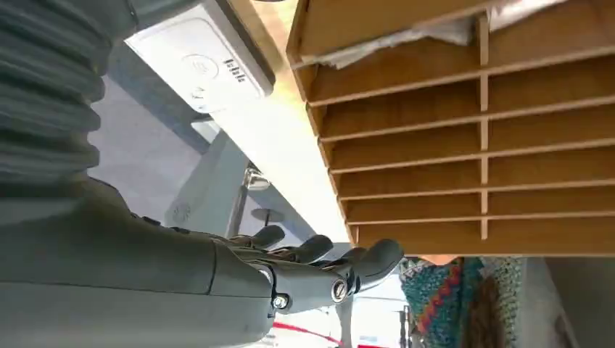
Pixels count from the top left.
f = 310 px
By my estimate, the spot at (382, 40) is 6.4 inches from the camera.
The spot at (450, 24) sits 6.4 inches from the camera.
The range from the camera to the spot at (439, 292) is 29.1 inches.
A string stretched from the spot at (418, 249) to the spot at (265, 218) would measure 101.7 inches.
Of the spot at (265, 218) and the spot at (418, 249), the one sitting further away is the spot at (265, 218).
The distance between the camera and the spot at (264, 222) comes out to 111.8 inches.
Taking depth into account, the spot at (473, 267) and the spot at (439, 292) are 3.9 inches apart.
